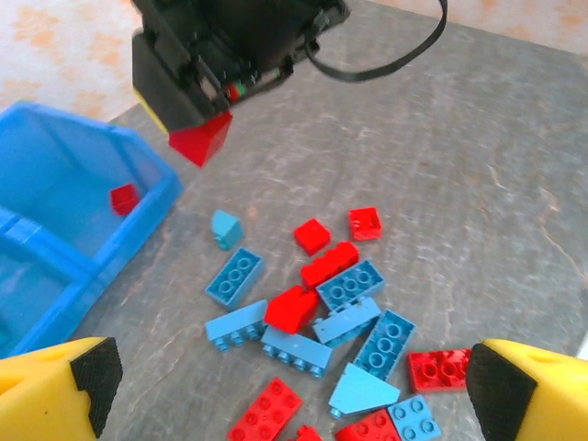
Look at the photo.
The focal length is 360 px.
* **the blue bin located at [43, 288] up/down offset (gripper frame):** down: 18.4 cm
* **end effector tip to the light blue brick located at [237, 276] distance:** 31.1 cm
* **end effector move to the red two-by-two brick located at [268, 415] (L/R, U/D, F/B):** left: 2.1 cm, down: 21.3 cm, forward: 13.6 cm
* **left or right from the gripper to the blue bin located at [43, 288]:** left
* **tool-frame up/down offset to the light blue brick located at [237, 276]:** down: 15.5 cm
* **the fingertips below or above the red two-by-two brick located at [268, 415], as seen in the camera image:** above
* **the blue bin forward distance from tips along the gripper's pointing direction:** 27.2 cm
